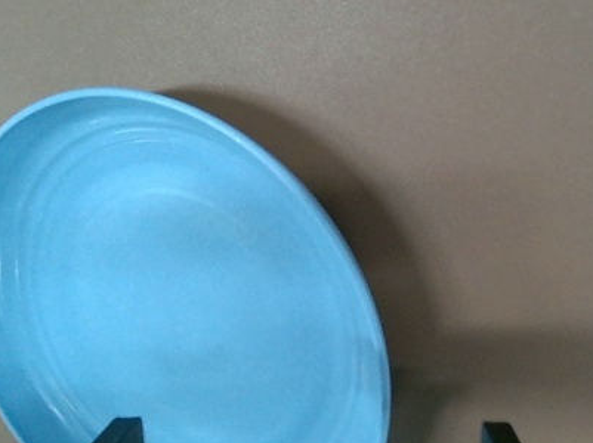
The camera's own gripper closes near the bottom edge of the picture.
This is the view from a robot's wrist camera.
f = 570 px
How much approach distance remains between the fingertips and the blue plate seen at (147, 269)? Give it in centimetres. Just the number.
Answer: 7.0
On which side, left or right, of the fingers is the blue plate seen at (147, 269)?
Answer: left
